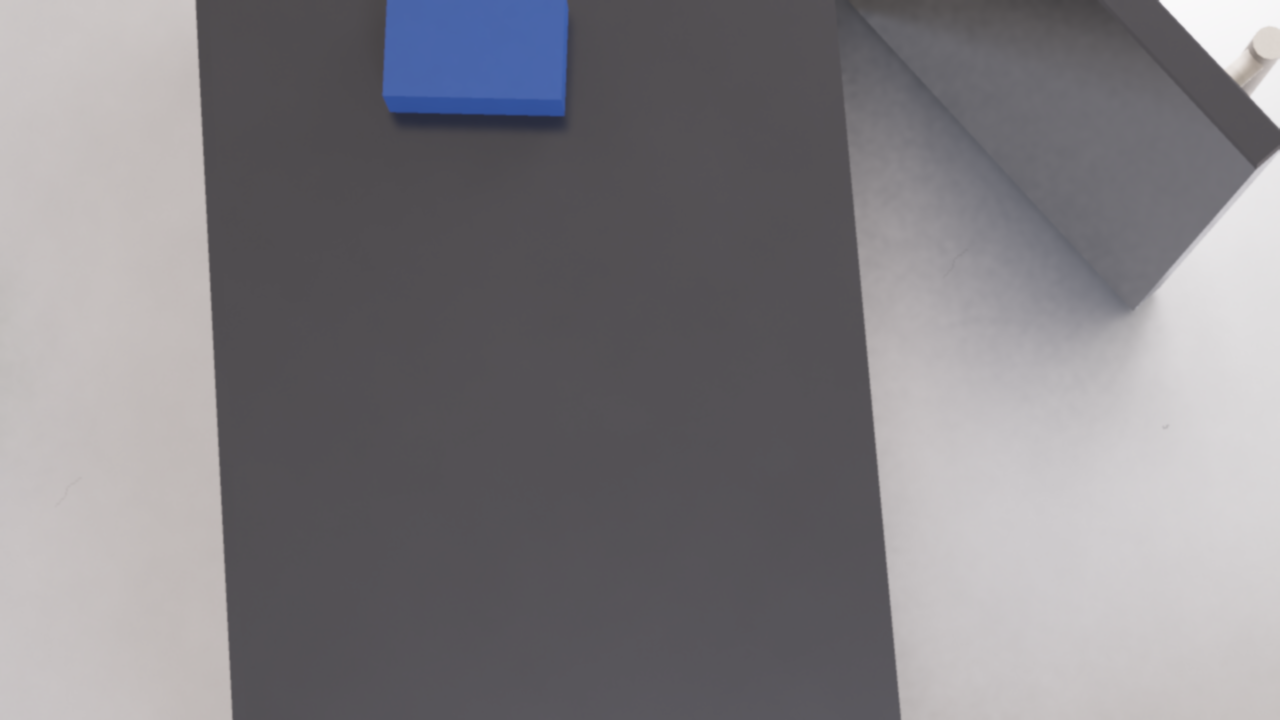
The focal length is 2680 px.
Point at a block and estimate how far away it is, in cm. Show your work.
Pixel: (476, 56)
Edges: (385, 54), (566, 58)
Size in the image = √((566 - 385)² + (58 - 54)²) = 181 px
Physical size ≈ 5.4 cm
Depth = focal length · physical size / size in the image = 2680 · 5.4 / 181 = 80.0 cm
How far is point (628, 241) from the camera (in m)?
0.80
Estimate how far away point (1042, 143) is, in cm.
97.1
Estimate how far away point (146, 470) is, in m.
1.03
